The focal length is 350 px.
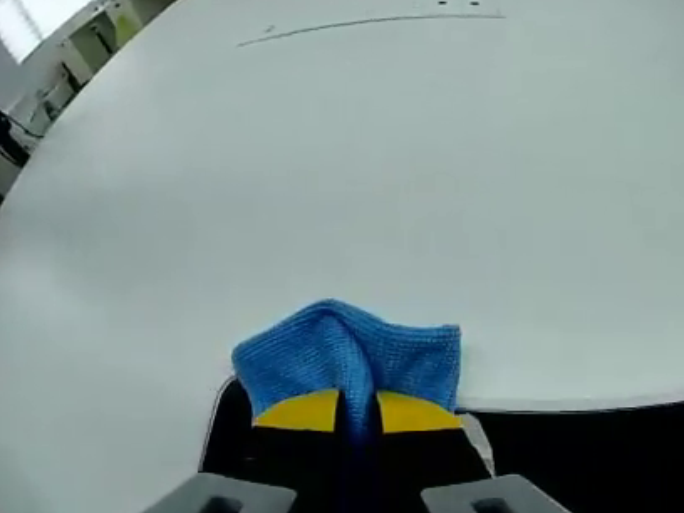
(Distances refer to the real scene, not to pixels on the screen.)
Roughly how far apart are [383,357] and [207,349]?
9.8 centimetres

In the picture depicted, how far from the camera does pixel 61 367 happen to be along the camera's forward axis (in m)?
0.183

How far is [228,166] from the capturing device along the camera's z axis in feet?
0.755

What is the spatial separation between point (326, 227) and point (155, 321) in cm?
11.3

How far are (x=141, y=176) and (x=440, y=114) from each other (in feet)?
0.782

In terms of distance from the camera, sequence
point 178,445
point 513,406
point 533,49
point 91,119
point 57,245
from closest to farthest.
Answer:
point 513,406 → point 178,445 → point 533,49 → point 57,245 → point 91,119

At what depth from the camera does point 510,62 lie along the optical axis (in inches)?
8.63

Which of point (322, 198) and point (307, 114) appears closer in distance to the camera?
point (322, 198)

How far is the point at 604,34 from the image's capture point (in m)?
0.220

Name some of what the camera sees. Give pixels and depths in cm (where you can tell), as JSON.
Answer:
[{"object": "tabletop", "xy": [421, 148], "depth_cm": 19.5}, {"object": "mirror", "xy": [604, 473]}, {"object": "cleaning cloth", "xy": [349, 352], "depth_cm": 11.2}]

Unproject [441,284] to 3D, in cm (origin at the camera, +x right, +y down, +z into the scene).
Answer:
(4.4, 1.3, 15.3)

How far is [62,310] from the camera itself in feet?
0.684

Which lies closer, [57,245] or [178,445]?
[178,445]

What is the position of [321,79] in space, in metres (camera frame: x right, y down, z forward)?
(-0.016, -0.141, 0.257)

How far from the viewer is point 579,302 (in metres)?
0.130

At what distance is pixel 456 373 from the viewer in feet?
0.385

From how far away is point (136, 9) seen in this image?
7.572 ft

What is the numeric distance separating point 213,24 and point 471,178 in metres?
0.481
